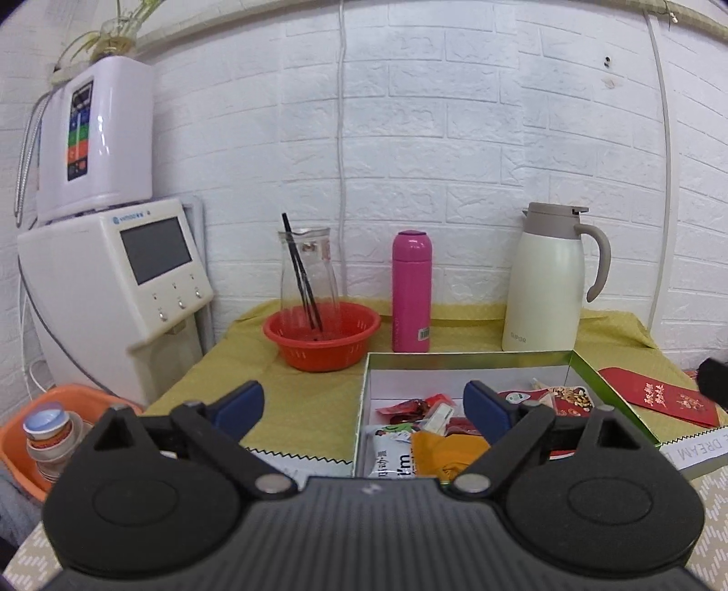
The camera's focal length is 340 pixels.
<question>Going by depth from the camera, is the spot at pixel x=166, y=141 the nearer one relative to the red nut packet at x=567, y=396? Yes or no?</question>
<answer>No.</answer>
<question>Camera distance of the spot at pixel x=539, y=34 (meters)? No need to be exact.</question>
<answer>Depth: 0.43m.</answer>
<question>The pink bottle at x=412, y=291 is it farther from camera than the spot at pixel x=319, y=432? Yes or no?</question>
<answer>Yes.</answer>
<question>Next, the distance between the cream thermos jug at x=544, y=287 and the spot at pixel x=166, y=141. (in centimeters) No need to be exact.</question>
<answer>It's about 79cm.</answer>
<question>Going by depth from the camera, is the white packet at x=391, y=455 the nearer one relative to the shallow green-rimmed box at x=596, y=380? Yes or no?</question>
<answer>Yes.</answer>
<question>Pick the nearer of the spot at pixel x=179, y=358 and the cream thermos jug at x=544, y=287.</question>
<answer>Pretty sure it's the cream thermos jug at x=544, y=287.</answer>
